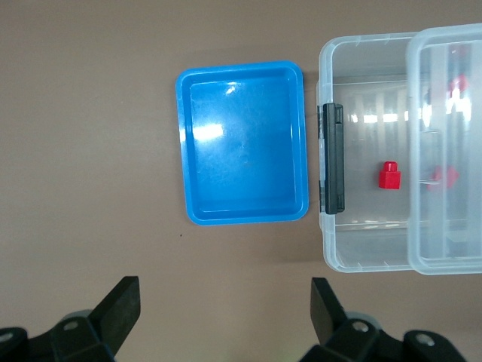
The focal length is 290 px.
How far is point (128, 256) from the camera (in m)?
0.68
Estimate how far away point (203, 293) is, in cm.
68.7
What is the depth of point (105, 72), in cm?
63.5
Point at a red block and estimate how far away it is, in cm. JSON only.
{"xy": [388, 175], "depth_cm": 60.3}
